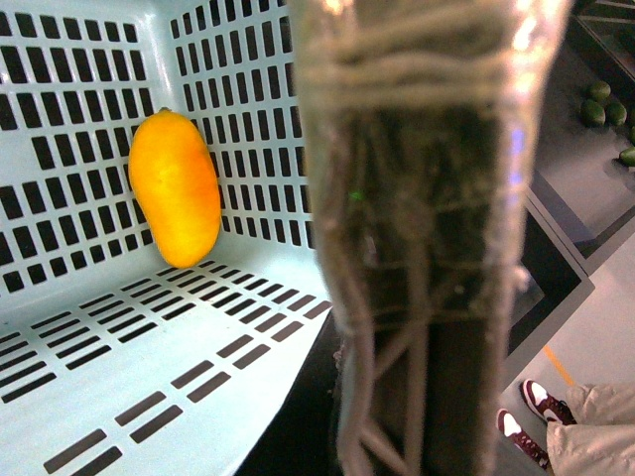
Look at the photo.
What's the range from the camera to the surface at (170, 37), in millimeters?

280

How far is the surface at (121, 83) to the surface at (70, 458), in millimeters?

233

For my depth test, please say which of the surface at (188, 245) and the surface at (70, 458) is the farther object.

surface at (188, 245)

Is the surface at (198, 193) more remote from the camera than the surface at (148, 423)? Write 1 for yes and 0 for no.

1

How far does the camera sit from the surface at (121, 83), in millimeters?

276

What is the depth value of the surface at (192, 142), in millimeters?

281

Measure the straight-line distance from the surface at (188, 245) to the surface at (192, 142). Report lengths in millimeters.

74

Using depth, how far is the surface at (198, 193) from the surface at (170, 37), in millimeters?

113

